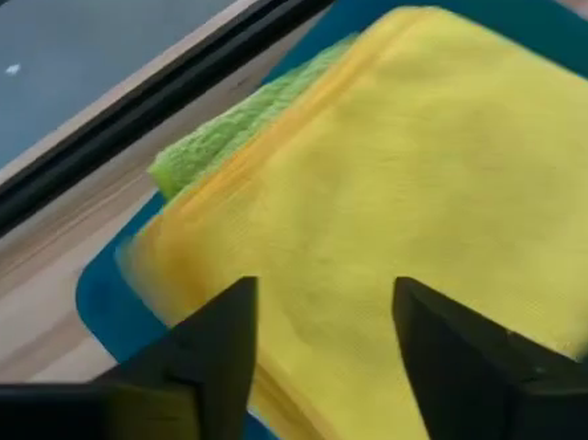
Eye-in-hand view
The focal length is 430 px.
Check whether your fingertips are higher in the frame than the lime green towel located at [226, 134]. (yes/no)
no
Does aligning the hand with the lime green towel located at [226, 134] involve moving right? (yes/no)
no
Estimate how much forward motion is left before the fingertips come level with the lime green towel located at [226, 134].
13.3 centimetres
